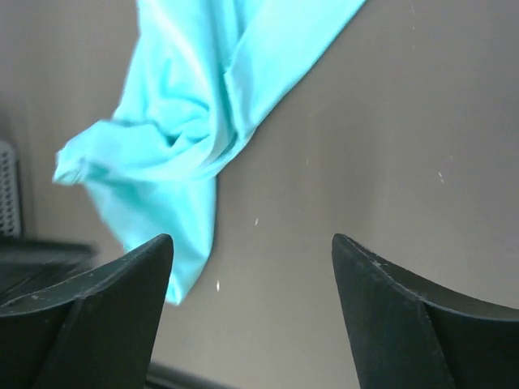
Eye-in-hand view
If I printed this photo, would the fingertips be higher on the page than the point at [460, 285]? Yes.
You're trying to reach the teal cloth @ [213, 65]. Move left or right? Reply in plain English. To reach the teal cloth @ [213, 65], the hand has to go left.
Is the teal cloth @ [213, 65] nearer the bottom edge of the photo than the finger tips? No.
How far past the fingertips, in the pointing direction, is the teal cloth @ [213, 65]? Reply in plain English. In the gripper's forward direction, the gap from the tips to the teal cloth @ [213, 65] measures 0.191 metres.
